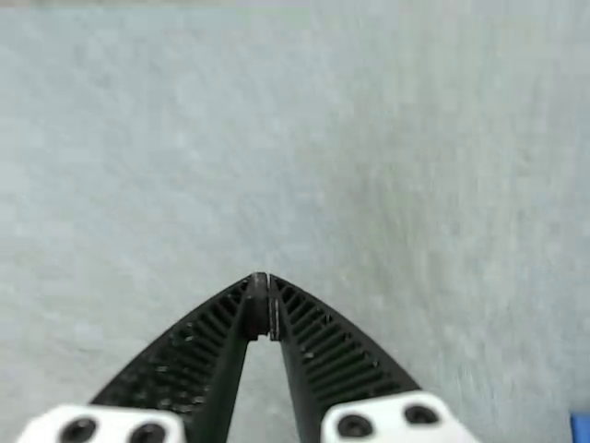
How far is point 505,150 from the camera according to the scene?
362 millimetres

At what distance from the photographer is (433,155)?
0.352 m

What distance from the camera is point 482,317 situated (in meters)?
0.322

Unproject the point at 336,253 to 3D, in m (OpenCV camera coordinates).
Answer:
(0.040, 0.029, 0.322)

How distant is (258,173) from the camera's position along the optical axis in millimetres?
330

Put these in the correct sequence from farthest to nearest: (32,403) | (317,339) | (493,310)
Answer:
(493,310) > (32,403) > (317,339)

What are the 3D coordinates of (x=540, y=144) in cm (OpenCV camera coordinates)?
(22.4, -6.2, 36.8)

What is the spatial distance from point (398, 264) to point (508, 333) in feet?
0.319

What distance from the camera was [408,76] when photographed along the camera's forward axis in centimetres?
36.8

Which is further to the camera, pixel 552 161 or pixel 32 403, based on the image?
pixel 552 161

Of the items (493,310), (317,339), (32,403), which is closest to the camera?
(317,339)

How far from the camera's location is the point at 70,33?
343 mm

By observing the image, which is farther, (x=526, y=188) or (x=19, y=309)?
(x=526, y=188)

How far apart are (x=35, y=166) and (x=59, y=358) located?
0.459 feet

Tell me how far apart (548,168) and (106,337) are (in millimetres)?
378

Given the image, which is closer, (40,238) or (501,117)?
(40,238)

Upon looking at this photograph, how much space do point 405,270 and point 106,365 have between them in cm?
22.5

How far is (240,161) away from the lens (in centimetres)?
33.1

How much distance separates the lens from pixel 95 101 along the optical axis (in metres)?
0.331

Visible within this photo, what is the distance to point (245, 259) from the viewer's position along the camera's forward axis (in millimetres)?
312

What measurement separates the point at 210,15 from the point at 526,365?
0.379 meters

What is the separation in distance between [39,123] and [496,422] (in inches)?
15.93

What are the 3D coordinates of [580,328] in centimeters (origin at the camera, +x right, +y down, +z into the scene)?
(23.2, 8.8, 32.9)
